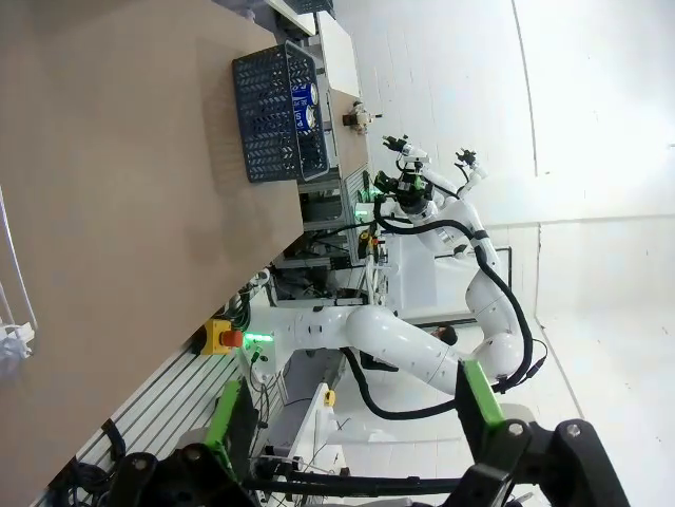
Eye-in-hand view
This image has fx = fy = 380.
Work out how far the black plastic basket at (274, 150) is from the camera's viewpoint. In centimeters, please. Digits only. 75.7
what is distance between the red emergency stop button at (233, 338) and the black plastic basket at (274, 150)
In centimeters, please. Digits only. 40.8
